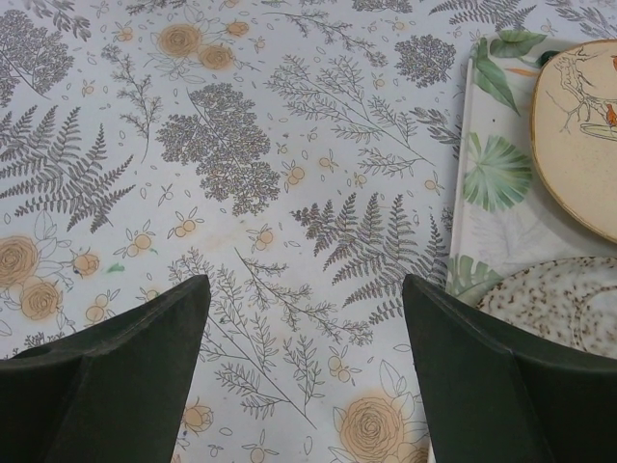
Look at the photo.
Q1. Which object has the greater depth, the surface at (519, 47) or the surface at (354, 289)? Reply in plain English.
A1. Of the two, the surface at (519, 47) and the surface at (354, 289), the farther is the surface at (519, 47).

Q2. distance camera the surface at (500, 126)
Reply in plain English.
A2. Looking through the camera, the surface at (500, 126) is about 0.322 m away.

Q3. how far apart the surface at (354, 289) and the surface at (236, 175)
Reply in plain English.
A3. Measured point to point, the surface at (354, 289) and the surface at (236, 175) are 0.132 m apart.

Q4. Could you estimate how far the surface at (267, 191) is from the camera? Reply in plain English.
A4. Looking through the camera, the surface at (267, 191) is about 0.305 m away.

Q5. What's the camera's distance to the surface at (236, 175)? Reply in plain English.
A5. The surface at (236, 175) has a depth from the camera of 0.309 m.

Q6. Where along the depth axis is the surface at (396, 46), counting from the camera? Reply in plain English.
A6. The distance between the lens and the surface at (396, 46) is 0.355 m.

